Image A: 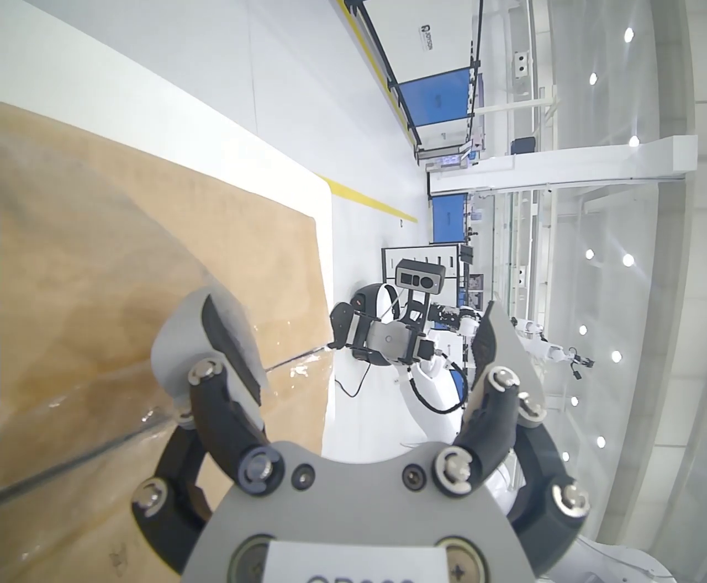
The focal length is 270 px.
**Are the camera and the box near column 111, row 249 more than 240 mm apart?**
nope

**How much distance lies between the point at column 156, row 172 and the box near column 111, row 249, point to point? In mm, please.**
Looks like 42 mm.

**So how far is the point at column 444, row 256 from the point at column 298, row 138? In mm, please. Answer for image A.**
I get 1922 mm.

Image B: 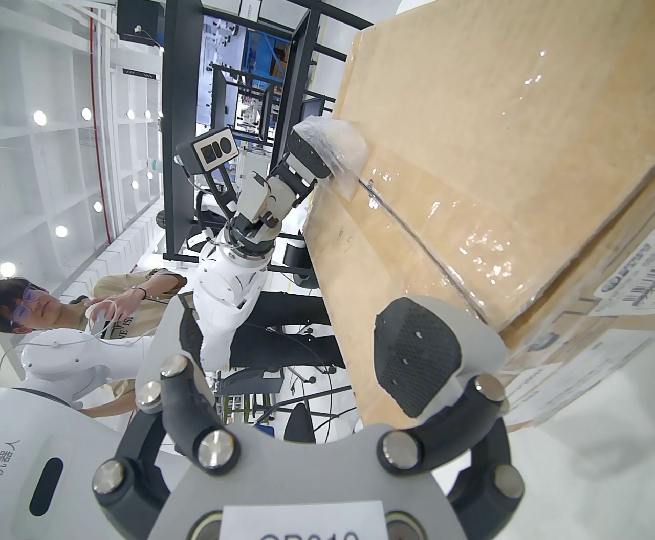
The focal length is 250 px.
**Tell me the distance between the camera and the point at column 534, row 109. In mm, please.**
It's about 78 mm away.

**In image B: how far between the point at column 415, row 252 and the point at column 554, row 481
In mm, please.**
Roughly 235 mm.

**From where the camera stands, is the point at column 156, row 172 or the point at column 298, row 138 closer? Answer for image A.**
That would be the point at column 156, row 172.

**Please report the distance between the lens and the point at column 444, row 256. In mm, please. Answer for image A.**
Depth: 2862 mm.

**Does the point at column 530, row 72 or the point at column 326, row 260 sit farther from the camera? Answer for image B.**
I think the point at column 326, row 260.

